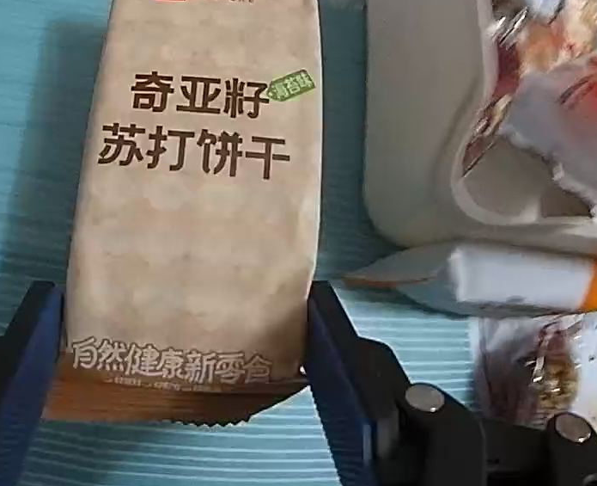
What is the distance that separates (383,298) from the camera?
19.3 cm

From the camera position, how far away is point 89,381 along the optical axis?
0.107m

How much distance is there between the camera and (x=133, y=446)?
0.511 ft

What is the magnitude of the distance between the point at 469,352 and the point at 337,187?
8.6 centimetres

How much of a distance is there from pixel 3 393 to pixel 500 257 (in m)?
0.133

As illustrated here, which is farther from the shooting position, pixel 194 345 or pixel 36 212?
pixel 36 212

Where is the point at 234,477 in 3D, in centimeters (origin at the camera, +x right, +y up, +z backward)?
(-1.7, -7.9, -16.6)

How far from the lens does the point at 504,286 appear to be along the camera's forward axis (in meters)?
0.155

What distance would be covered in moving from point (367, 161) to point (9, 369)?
0.149m

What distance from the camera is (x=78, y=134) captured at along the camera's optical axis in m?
0.162

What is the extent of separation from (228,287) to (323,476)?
0.101 m

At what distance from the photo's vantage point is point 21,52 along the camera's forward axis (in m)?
0.157

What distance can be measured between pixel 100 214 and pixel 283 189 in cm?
4.2

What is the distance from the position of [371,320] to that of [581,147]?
97 mm

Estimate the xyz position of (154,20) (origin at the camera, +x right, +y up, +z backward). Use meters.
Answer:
(-0.035, 0.055, -0.120)

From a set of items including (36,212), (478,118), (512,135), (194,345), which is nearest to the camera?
(194,345)

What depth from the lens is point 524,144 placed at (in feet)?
0.611

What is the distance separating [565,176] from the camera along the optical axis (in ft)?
0.562

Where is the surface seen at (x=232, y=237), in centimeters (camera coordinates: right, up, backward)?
(-1.4, 0.1, -11.5)

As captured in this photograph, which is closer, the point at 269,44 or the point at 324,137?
the point at 269,44

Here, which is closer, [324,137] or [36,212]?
[36,212]

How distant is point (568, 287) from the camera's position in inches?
6.49

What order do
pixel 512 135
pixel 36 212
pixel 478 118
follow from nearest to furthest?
pixel 478 118 → pixel 36 212 → pixel 512 135
